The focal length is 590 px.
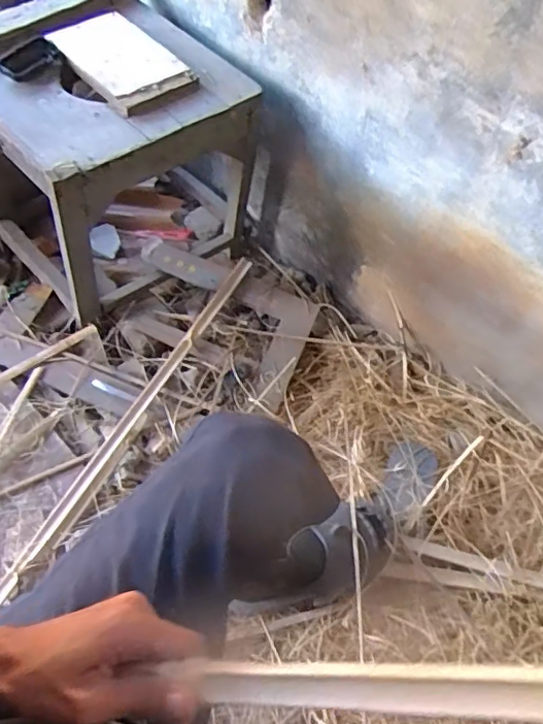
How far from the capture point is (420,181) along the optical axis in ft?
3.176

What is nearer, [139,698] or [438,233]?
[139,698]

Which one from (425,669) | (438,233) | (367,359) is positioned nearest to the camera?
(425,669)

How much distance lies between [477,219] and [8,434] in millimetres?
887

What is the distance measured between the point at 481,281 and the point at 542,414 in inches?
10.55

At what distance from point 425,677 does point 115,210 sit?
4.299ft

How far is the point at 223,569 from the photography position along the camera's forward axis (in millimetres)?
516

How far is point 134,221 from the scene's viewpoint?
1406mm

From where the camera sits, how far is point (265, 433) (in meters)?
0.520

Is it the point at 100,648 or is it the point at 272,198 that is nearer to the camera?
the point at 100,648

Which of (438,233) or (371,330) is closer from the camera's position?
(438,233)

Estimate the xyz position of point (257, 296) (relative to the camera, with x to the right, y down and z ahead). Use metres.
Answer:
(-0.031, -0.137, 1.237)

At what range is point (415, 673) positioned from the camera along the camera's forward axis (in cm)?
29.0

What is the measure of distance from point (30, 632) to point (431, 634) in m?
0.686

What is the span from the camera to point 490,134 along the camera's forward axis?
843 millimetres

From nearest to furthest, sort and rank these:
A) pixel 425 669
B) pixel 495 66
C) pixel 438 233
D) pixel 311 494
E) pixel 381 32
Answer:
pixel 425 669
pixel 311 494
pixel 495 66
pixel 381 32
pixel 438 233

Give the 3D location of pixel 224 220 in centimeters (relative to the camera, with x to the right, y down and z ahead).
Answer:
(-11.0, -32.6, 135.2)

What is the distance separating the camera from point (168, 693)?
345 millimetres

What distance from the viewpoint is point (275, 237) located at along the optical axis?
134.7cm

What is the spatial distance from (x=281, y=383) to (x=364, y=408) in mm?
165

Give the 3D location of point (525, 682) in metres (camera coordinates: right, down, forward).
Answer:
(0.110, 0.139, 0.267)

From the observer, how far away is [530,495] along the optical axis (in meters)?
1.012

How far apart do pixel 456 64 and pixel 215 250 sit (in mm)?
647
